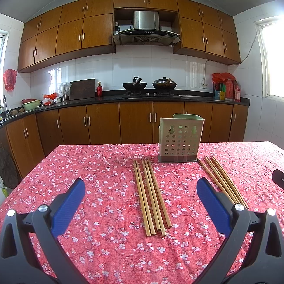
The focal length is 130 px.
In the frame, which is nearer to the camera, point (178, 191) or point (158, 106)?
point (178, 191)

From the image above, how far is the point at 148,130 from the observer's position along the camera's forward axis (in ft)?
5.07

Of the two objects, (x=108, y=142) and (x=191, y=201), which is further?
(x=108, y=142)

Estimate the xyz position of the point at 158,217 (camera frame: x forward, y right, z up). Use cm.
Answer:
(21.7, 2.9, -13.8)

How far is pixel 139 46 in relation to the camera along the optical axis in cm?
164.3

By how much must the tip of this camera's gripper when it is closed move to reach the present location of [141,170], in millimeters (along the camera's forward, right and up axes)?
(244, 0, -45)

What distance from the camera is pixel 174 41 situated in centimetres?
146.5

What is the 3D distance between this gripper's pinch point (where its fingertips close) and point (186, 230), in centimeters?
15.3

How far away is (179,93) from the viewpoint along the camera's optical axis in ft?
6.39

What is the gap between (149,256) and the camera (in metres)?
0.15

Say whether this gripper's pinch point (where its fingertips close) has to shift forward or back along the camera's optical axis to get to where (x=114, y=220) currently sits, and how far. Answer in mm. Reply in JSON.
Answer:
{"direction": "forward", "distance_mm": 83}

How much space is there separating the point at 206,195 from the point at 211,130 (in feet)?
5.82

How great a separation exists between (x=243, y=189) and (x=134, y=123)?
4.342 ft

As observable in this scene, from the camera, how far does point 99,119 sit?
1437mm

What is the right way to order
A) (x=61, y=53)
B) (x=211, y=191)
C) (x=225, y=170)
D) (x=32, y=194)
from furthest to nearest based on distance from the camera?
(x=61, y=53) > (x=225, y=170) > (x=32, y=194) > (x=211, y=191)

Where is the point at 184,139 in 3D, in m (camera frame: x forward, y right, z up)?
(0.385, 0.127, 0.006)

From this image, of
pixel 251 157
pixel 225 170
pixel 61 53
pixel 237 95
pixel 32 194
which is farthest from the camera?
pixel 237 95

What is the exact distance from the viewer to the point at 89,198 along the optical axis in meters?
0.26

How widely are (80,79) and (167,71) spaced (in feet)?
4.35

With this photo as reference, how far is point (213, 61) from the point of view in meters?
1.78

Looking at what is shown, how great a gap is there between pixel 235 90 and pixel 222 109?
48.9 centimetres

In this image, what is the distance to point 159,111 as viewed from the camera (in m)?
1.47

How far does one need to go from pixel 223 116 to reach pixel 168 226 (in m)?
1.79

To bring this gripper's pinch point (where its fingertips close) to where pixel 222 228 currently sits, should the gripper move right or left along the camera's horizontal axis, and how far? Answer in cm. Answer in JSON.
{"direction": "right", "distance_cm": 5.0}

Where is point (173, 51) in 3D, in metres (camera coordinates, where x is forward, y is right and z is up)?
(1.690, 0.480, 1.400)

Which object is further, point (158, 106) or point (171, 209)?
point (158, 106)

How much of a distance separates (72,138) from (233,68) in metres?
2.76
